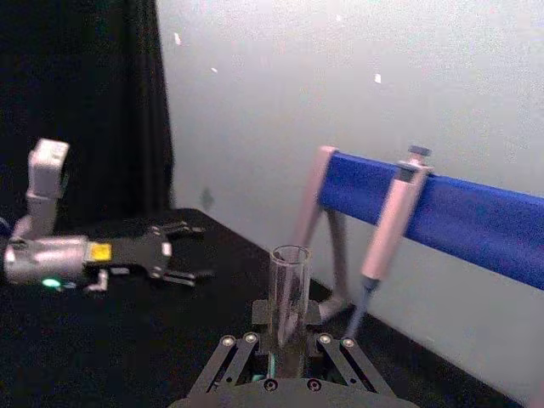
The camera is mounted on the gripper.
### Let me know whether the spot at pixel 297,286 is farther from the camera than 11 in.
Nope

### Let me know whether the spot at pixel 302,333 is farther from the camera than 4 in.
Yep

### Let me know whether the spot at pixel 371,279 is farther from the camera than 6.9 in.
Yep

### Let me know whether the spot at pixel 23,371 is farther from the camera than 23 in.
Nope

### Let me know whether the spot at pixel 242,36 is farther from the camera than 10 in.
Yep

